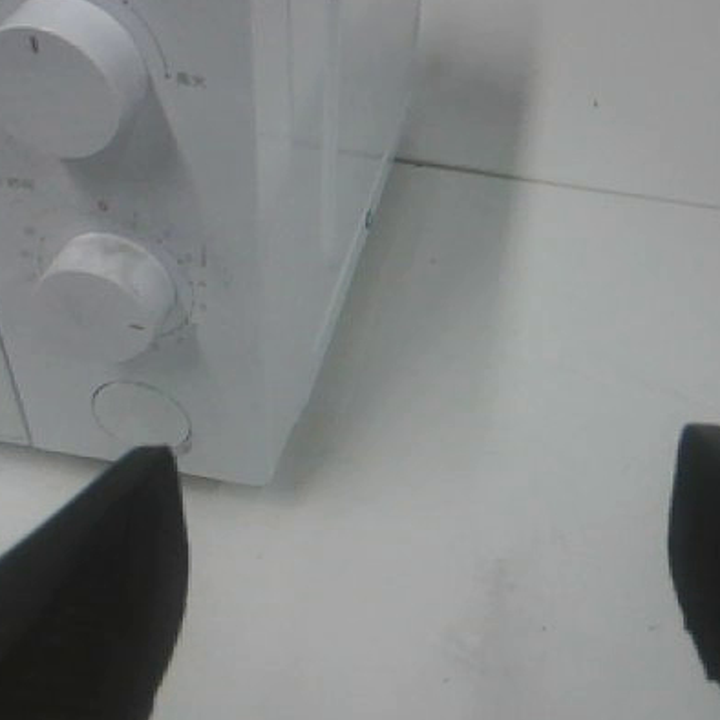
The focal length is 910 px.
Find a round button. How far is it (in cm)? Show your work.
Pixel: (139, 412)
Edge pixels: (92, 410), (189, 420)
Apparent size = sqrt((189 - 92)^2 + (420 - 410)^2) = 98 px
Real size: about 3.4 cm
Distance = focal length * real size / apparent size = 910 * 3.4 / 98 = 31.6 cm
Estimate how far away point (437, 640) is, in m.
0.32
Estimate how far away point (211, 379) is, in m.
0.30
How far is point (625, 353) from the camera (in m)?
0.43
